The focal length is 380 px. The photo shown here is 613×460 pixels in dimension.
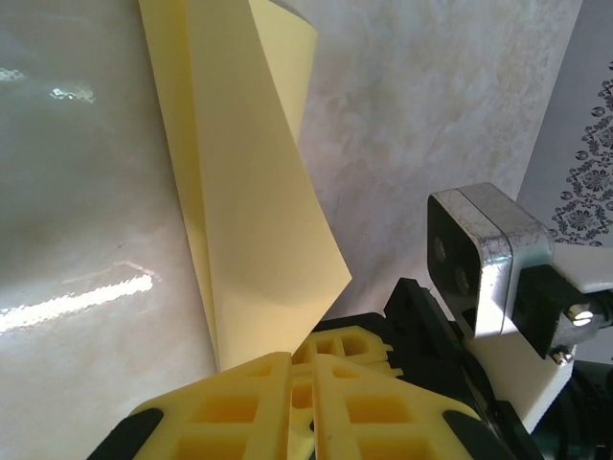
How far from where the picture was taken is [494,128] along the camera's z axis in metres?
0.337

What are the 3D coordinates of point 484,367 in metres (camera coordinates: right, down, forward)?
(0.068, 0.050, 0.139)

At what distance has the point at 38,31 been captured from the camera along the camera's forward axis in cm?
8.1

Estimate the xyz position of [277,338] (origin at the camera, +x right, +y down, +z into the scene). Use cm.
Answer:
(-0.8, 3.7, 13.4)

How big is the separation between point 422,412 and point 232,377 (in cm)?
3.7

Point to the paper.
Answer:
[248, 182]

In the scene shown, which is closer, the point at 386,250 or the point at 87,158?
the point at 87,158

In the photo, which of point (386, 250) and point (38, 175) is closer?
point (38, 175)

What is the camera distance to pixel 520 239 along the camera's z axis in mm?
101

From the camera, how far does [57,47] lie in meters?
0.085

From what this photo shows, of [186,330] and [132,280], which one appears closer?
[132,280]

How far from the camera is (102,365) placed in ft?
0.395

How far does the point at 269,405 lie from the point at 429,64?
209 mm

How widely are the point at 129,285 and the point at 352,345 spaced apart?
85mm

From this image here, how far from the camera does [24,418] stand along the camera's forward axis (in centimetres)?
10.7

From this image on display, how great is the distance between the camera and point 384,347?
0.466ft

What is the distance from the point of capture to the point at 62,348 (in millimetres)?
109

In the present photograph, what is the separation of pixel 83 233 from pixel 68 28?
0.050m
